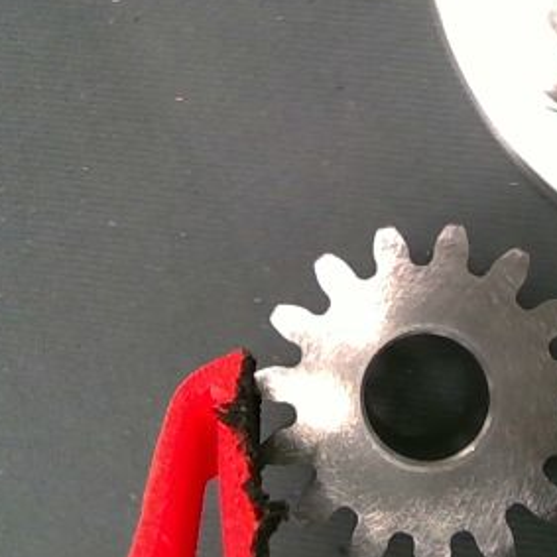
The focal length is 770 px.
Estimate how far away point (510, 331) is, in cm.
8.7
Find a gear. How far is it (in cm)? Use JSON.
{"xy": [435, 500], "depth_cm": 8.3}
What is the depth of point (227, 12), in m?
0.135
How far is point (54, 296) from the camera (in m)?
0.129
